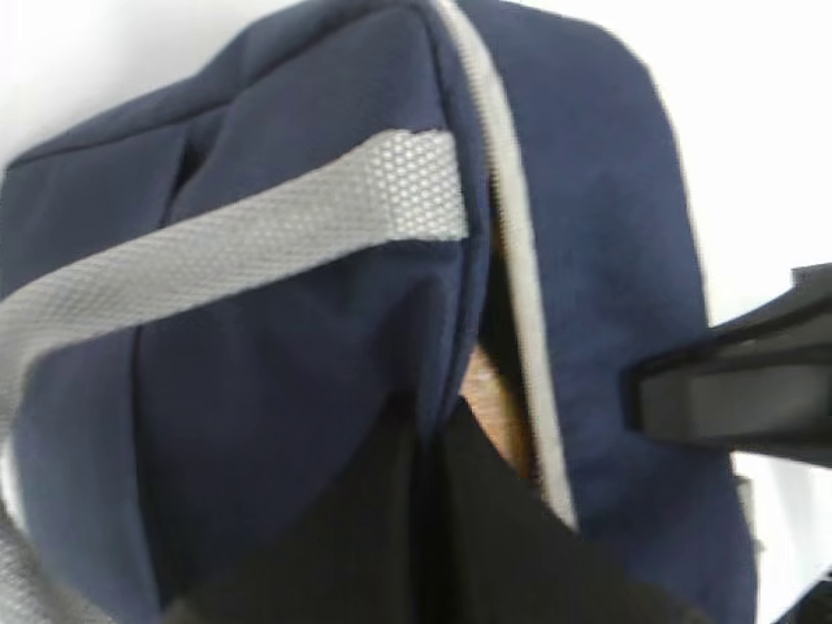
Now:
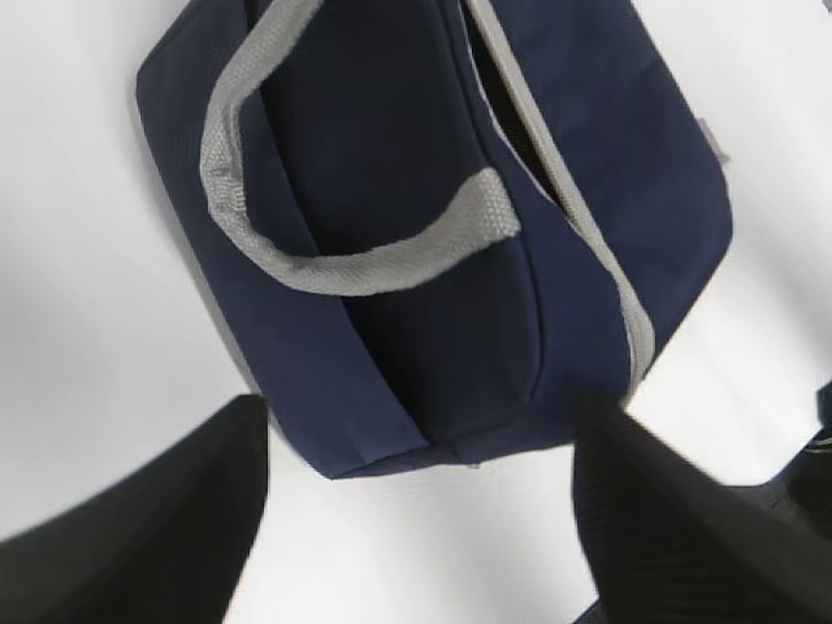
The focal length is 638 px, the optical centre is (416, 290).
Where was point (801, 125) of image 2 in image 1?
out of view
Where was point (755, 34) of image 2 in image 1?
[830, 190]
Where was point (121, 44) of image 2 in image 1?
[202, 53]
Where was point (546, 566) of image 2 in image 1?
out of view
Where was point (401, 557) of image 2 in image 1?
out of view
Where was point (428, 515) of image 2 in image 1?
out of view
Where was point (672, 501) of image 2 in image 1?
on the gripper
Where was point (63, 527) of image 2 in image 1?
on the gripper
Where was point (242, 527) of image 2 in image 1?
on the gripper
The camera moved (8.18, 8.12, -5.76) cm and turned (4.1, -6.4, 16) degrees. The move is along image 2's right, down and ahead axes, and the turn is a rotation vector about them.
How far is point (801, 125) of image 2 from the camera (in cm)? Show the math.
Same point in image 1: out of view, so can't triangulate
Depth ≈ 58.1 cm
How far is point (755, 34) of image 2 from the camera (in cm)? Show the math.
Same point in image 1: (830, 190)
Lens distortion: small
Corrected for the turn = (830, 190) rotated by (-4.1, 6.4, -16) degrees = (889, 102)
Disparity in x = 889 − 755 = 134 px
Pixels from centre = 889 − 416 = 473 px
Depth = (focal length × move right − pixels from centre × move ahead) / disparity = (638 × 8.18 − 473 × (-5.76)) / 134 = (5218.84 − (-2724.48)) / 134 = 7943.32 / 134 = 59.3 cm
